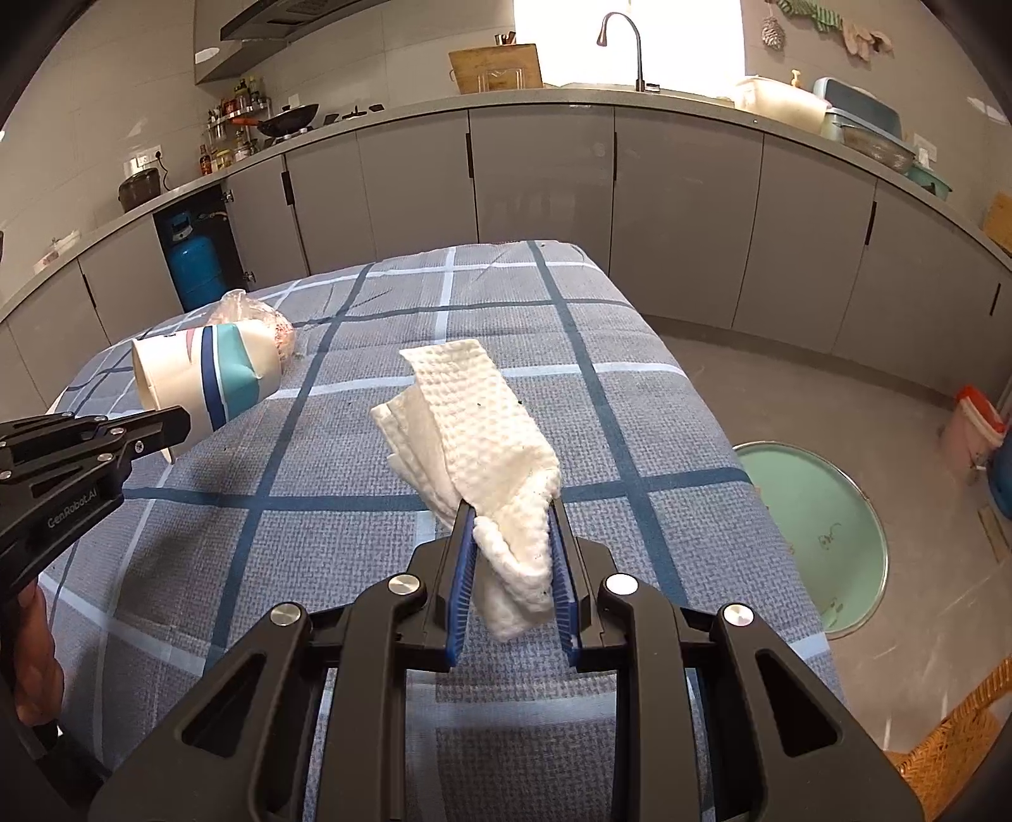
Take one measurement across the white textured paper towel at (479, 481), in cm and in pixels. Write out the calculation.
Physical size ≈ 4.4 cm
Edge pixels: (432, 510), (547, 441)
Apparent size = √((547 - 432)² + (510 - 441)²) = 134 px
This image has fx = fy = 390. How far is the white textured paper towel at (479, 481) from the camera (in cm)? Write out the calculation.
Depth = focal length · physical size / apparent size = 390 · 4.4 / 134 = 12.8 cm
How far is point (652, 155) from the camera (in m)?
0.838
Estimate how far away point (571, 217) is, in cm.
104.1
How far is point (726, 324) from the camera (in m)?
1.093
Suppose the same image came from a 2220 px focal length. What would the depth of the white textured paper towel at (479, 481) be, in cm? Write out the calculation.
Depth = focal length · physical size / apparent size = 2220 · 4.4 / 134 = 72.9 cm
